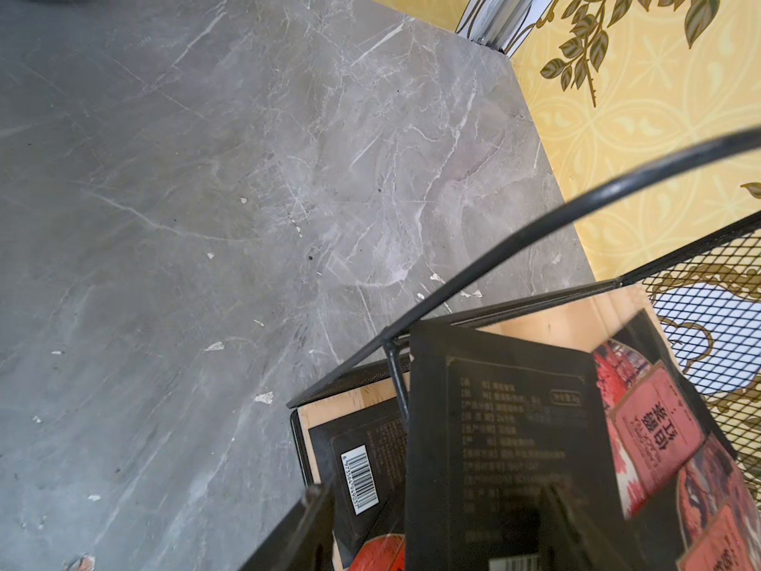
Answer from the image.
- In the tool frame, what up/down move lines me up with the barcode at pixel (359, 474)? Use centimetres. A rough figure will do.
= 11 down
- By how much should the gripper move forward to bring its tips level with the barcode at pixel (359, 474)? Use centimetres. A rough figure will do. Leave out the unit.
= 9
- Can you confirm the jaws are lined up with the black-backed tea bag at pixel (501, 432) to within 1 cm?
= nope
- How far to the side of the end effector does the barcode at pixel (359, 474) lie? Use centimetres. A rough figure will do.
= 5 left
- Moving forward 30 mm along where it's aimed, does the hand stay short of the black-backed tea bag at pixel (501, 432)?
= nope
